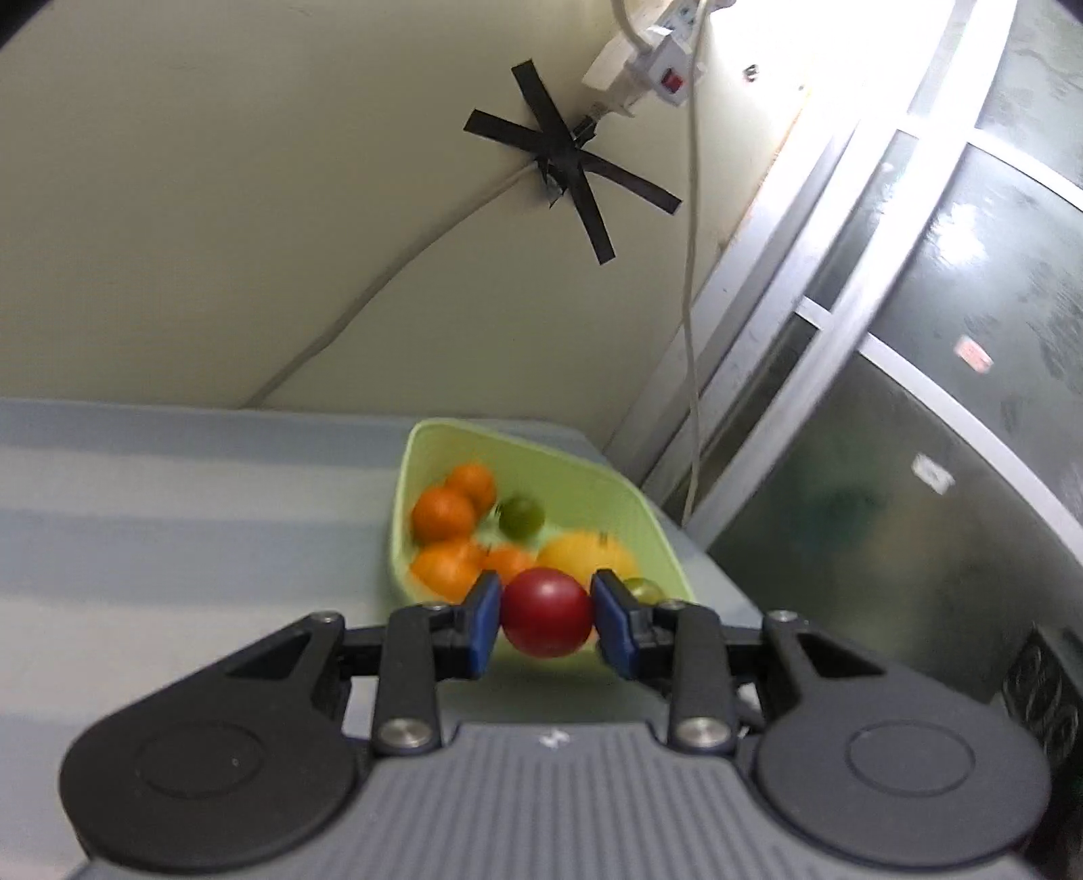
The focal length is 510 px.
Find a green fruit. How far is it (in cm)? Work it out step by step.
Pixel: (521, 516)
Endpoints: (503, 500), (536, 533)
Apparent size = √((536 − 503)² + (533 − 500)²) = 47 px
True size ≈ 3.2 cm
Distance from the camera = focal length × true size ÷ apparent size = 510 × 3.2 ÷ 47 = 34.7 cm
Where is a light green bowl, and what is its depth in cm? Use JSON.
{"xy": [609, 493], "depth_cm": 37.7}
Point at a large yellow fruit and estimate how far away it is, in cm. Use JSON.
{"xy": [585, 552], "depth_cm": 27.2}
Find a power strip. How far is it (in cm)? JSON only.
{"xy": [644, 61], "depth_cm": 25.7}
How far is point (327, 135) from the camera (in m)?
0.253
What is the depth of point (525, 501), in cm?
33.9
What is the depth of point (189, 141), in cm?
20.0
